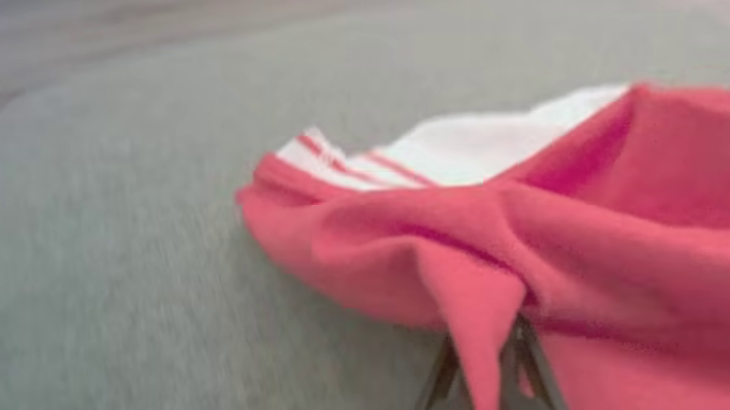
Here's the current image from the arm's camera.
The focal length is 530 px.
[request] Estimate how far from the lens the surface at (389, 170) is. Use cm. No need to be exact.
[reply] Around 19cm
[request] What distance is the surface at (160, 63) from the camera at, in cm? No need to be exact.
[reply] Around 36cm
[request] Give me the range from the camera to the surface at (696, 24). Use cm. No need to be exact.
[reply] Around 34cm
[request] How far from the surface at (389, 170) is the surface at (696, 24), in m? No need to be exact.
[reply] Around 0.28m
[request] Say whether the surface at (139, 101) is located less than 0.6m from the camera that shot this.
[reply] Yes
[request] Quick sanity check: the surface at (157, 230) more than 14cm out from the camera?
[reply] Yes
